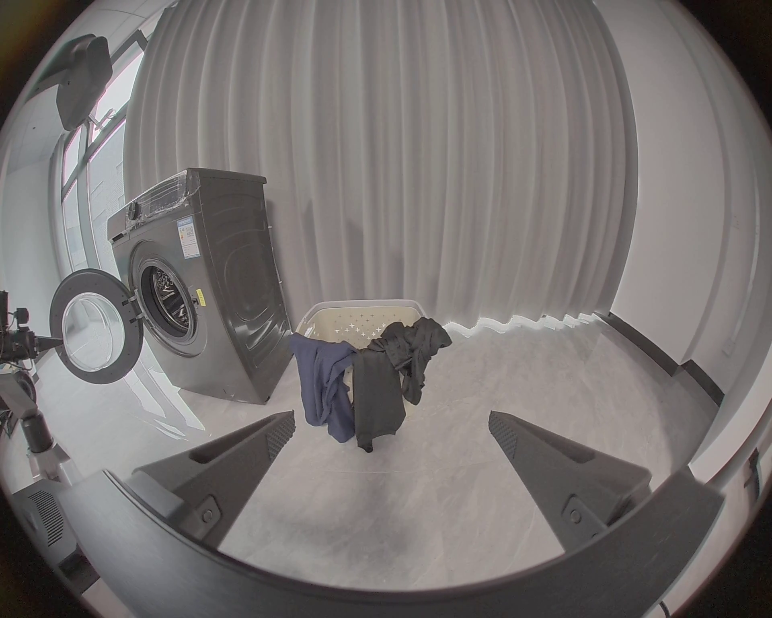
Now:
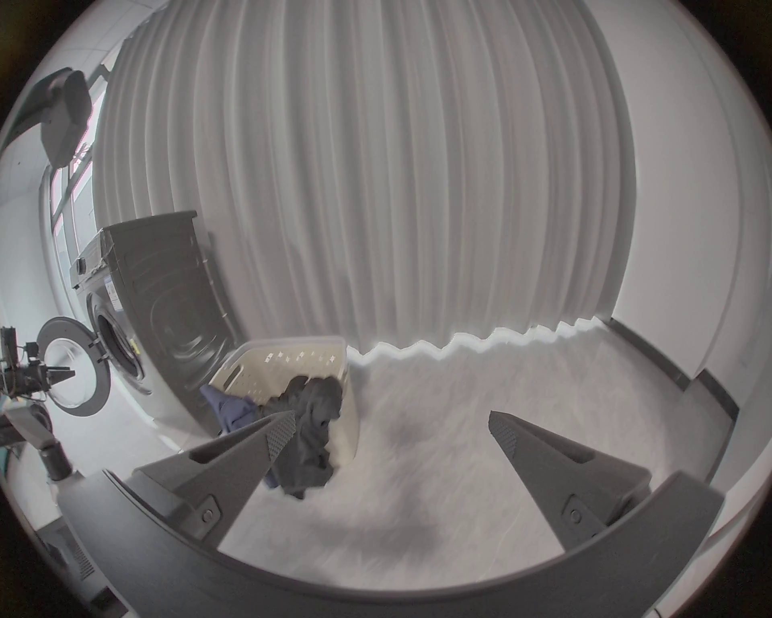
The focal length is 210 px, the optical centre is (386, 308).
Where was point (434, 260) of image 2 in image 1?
[473, 249]
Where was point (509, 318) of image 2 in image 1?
[525, 307]
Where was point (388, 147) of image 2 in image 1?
[448, 151]
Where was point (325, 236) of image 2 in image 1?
[383, 219]
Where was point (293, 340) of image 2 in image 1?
[366, 303]
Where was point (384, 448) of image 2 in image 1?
[437, 403]
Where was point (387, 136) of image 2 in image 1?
[448, 142]
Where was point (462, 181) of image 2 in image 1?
[501, 187]
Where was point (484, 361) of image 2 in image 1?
[506, 340]
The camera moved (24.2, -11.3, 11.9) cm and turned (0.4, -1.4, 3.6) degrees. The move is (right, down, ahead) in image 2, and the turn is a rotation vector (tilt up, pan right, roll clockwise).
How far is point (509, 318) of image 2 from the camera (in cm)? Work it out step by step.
Match in image 1: (525, 307)
Lens distortion: too large to triangulate
Depth ≈ 101.6 cm
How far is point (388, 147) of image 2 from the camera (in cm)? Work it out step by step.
Match in image 1: (448, 151)
Lens distortion: too large to triangulate
Depth ≈ 65.2 cm
